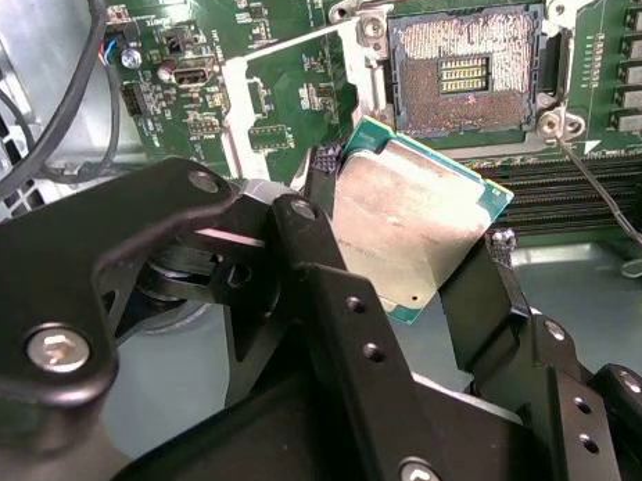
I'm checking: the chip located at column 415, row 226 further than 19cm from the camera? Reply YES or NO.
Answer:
NO.
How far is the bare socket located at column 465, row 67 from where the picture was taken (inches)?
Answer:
About 8.5in.
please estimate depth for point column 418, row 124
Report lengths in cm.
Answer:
About 23.2cm.
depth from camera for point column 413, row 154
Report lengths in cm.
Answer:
About 13.7cm.
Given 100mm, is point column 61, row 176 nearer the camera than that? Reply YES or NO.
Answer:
NO.
